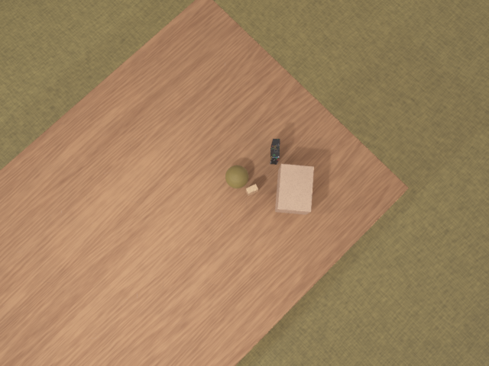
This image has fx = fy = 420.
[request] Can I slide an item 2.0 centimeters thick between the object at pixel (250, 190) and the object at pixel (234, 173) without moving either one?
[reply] No.
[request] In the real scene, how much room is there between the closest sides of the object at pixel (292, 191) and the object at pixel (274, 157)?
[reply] 1.5 centimeters.
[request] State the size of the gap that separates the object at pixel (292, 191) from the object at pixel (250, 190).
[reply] 4.7 centimeters.
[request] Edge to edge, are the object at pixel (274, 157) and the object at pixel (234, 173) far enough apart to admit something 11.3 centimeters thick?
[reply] No.
